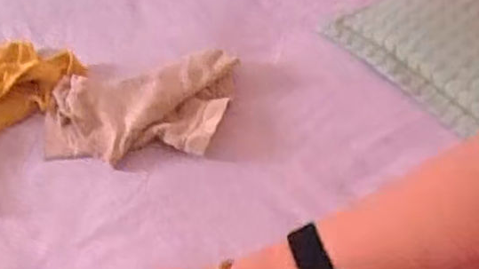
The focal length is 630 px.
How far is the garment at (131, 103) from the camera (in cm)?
75.5
